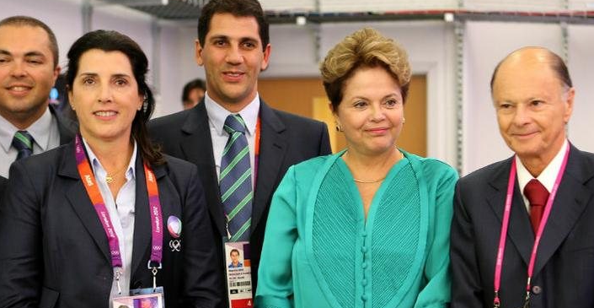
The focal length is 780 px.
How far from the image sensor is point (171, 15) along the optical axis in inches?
283

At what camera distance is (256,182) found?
2.95m

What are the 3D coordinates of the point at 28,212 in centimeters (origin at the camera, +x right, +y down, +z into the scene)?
(-84, 18, 246)

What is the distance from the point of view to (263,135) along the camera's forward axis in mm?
3055

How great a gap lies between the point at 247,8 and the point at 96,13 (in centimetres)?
340

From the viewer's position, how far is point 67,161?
2.55m

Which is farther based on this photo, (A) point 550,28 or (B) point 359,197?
(A) point 550,28

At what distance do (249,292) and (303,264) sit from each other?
40cm

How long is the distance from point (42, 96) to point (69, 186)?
0.81m

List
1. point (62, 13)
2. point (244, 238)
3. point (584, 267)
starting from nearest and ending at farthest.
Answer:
point (584, 267) < point (244, 238) < point (62, 13)

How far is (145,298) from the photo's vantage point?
245 cm

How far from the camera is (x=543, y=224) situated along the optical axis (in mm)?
2302

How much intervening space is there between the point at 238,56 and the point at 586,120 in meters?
4.68

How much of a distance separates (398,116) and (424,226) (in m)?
0.37

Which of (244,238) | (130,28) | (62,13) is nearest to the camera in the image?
(244,238)

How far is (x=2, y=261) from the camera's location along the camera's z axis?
242 centimetres

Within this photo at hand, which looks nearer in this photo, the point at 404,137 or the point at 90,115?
the point at 90,115

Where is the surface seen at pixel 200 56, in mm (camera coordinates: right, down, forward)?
(-397, -401, 3209)

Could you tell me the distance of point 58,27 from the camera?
5.60 meters

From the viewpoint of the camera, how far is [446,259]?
2488 millimetres

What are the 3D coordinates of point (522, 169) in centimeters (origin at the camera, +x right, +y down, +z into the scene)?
(70, 5, 242)

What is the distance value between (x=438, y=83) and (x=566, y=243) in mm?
4806

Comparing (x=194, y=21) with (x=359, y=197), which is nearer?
(x=359, y=197)
